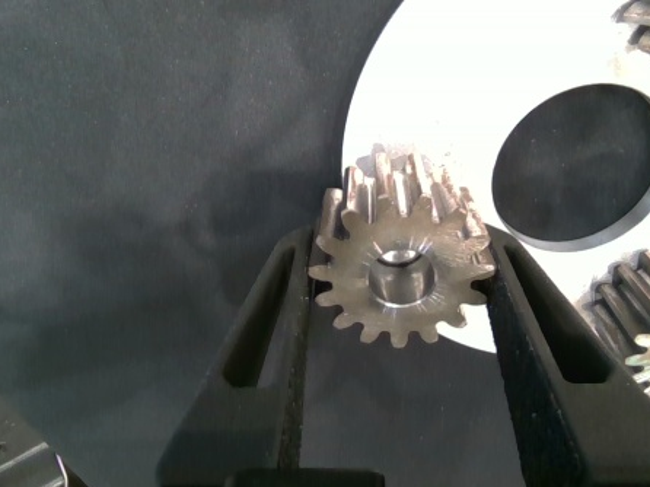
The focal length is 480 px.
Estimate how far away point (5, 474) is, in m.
0.32
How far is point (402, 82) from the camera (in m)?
0.13
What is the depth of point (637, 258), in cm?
15.1
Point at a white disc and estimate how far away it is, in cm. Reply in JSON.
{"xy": [475, 59], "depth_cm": 12.5}
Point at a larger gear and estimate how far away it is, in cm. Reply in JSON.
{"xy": [404, 238], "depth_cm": 10.0}
